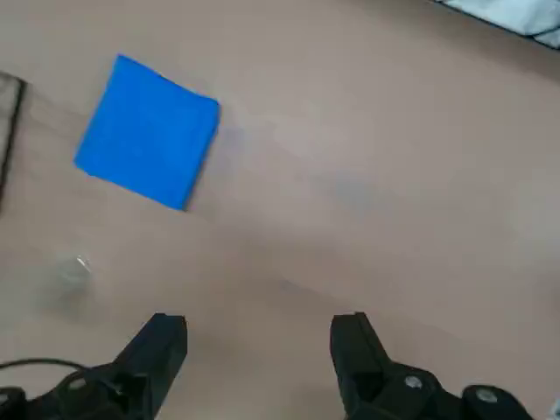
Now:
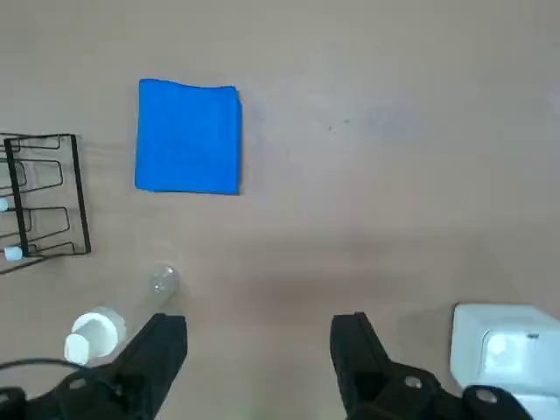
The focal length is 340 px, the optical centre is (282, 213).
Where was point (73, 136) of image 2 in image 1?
[22, 81]
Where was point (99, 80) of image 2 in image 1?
[75, 36]
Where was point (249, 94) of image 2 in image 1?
[231, 113]
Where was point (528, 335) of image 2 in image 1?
out of view
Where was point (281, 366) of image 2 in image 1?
[165, 399]
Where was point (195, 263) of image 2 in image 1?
[111, 265]
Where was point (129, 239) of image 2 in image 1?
[47, 214]
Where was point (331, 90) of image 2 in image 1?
[313, 142]
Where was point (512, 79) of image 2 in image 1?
[483, 197]
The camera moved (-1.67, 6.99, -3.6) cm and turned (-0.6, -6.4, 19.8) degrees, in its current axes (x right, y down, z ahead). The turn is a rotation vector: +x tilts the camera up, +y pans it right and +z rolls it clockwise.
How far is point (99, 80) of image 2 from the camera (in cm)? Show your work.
Same point in image 1: (75, 36)
Lens distortion: small
Corrected for the turn = (75, 36) rotated by (0.6, 6.4, -19.8) degrees = (79, 113)
Disparity in y = 113 − 80 = 33 px
Pixels from centre = 113 − 213 = -100 px
Depth = (focal length × move down − pixels from centre × move ahead) / disparity = (340 × 6.99 − (-100) × (-3.6)) / 33 = (2376.6 − 360) / 33 = 2016.6 / 33 = 61.1 cm
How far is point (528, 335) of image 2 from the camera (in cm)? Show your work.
Same point in image 1: out of view, so can't triangulate
Estimated depth ≈ 50.2 cm
